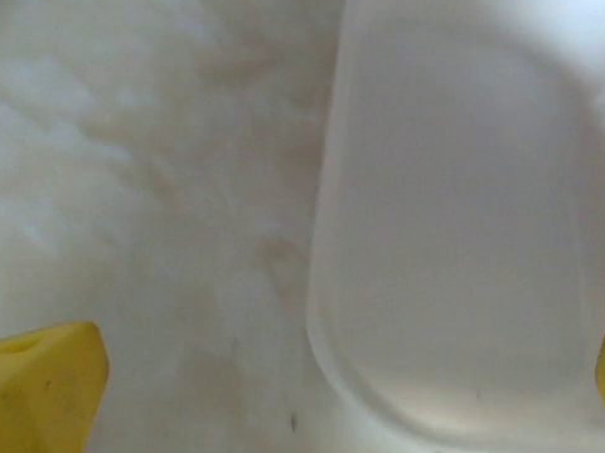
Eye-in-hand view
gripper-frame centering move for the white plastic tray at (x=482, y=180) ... 3 inches right / 2 inches down
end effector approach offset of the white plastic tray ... 6 inches
